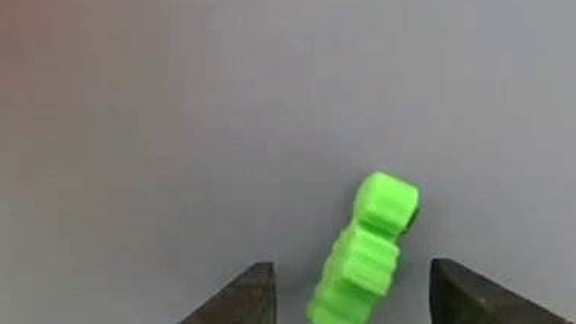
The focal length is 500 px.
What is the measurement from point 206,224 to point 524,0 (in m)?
0.086

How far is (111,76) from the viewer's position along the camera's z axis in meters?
0.109

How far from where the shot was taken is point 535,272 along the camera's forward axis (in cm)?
11.3

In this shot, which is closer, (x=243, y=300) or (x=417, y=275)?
(x=243, y=300)

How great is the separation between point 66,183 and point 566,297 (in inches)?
4.60

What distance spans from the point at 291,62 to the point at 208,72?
0.059ft

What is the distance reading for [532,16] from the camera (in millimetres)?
111

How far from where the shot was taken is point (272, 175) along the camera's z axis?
4.35 inches

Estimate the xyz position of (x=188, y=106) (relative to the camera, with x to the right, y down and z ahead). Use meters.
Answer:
(-0.021, -0.012, 0.110)

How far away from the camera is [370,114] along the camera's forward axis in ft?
0.363

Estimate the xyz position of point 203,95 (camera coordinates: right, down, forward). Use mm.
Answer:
(-18, -14, 110)

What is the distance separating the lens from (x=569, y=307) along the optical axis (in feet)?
0.371

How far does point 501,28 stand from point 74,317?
115mm

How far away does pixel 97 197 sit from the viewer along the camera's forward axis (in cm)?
11.0

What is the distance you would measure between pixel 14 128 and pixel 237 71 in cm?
4.9

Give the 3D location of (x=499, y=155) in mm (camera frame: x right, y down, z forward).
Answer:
(48, -1, 112)

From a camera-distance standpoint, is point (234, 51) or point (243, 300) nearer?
point (243, 300)

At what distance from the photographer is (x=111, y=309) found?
0.362 feet

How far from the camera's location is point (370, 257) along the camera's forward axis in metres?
0.098

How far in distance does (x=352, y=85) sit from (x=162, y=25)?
0.043m
